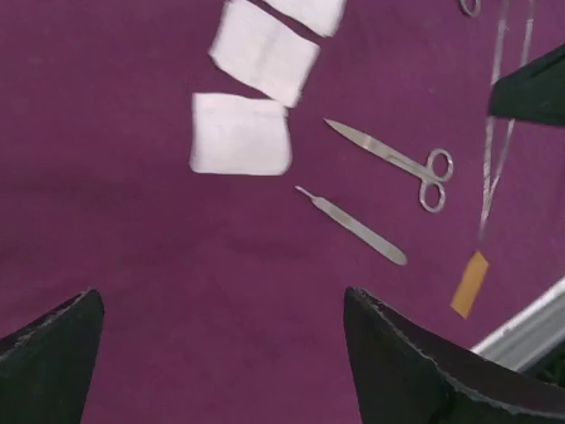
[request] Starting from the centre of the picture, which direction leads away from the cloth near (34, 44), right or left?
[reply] right
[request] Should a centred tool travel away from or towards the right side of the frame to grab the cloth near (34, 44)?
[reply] away from
